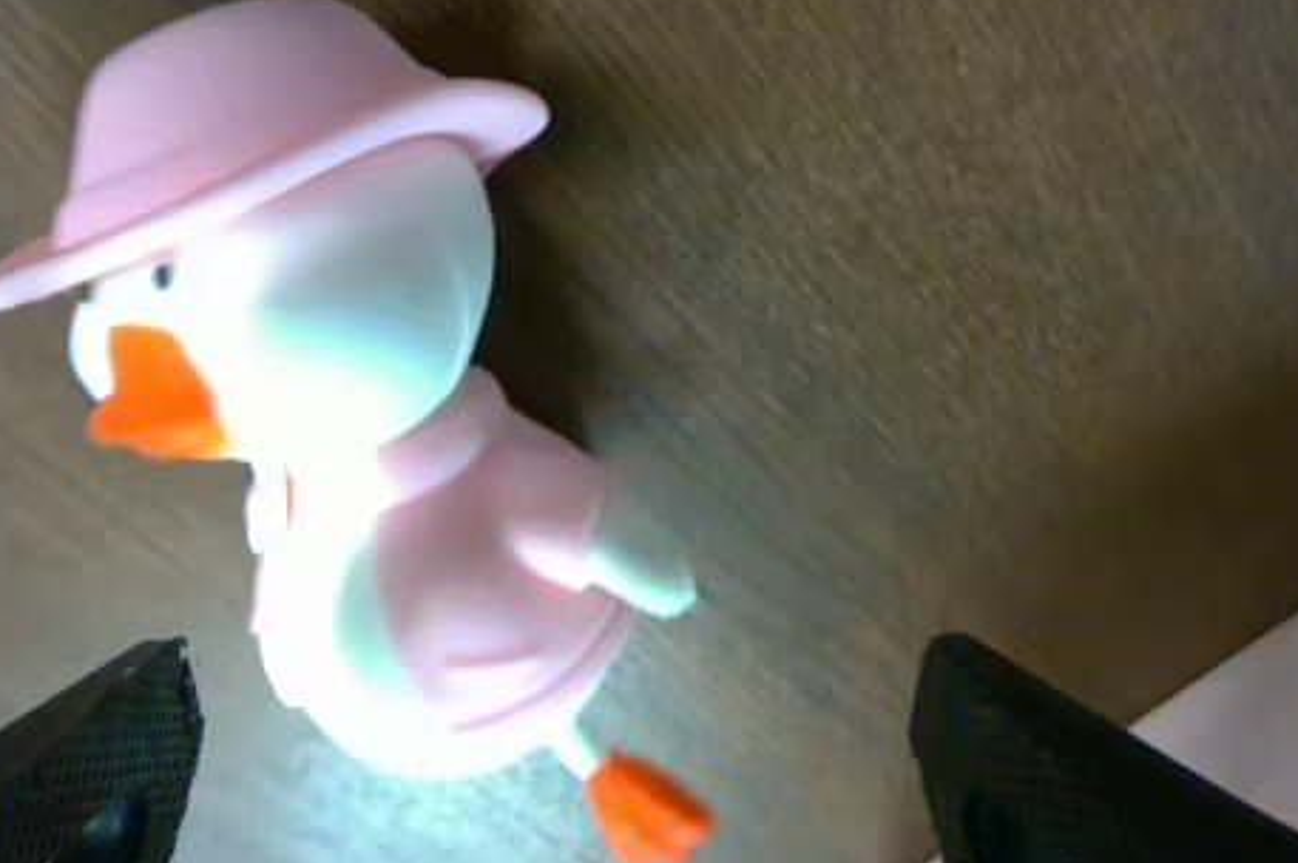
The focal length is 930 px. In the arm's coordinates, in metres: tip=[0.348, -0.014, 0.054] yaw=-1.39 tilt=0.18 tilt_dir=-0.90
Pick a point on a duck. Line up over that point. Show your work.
Duck: at (271, 237)
Spot straight below the gripper: (524, 549)
Offset right in the picture ≈ -0.027 m
Offset up in the picture ≈ 0.043 m
Picture right, in the arm's axes = (cos(yaw), sin(yaw)) = (cos(-1.39), sin(-1.39)) = (0.180, -0.984)
Picture up, in the arm's axes = (-sin(yaw), cos(yaw)) = (0.984, 0.180)
Move = offset right · picture right + offset up · picture up = -0.027 · (0.180, -0.984) + 0.043 · (0.984, 0.180) = (0.037, 0.034) m
Goal = tip + move = (0.348, -0.014) + (0.037, 0.034) = (0.385, 0.020) m
Distance to move = √(0.037² + 0.034²) = 0.050 m
Lined up before the move (within 0.02 m)? 0.050 ≥ 0.02, so no
